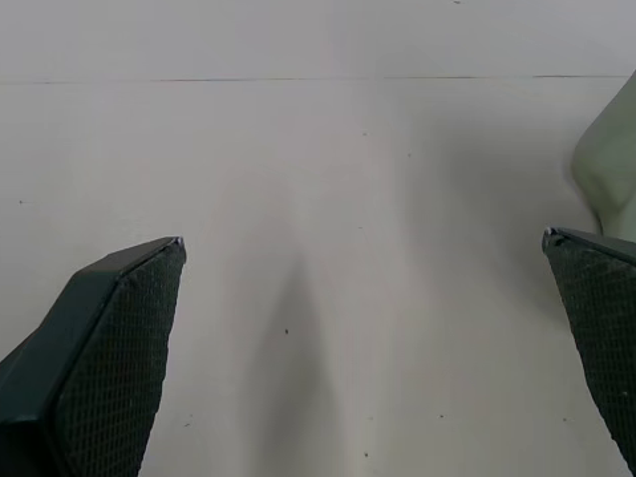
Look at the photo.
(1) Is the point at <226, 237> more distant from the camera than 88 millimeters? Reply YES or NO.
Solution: YES.
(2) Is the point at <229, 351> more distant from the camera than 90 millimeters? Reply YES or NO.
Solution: YES.
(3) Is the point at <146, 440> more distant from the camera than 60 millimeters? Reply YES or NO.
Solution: YES.
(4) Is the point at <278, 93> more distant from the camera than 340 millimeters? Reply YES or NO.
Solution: NO.
